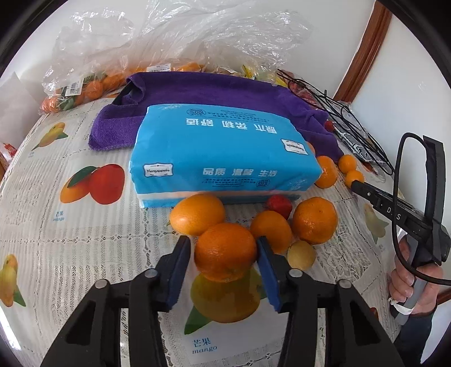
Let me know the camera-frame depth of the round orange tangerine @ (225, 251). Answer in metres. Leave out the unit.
0.10

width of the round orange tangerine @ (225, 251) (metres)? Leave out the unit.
0.04

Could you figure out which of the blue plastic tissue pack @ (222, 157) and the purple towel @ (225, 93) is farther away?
purple towel

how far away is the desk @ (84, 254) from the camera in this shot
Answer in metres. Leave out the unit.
0.10

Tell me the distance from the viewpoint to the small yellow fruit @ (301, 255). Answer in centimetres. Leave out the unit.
12

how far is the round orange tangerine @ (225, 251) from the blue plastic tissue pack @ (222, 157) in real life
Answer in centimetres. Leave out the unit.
6

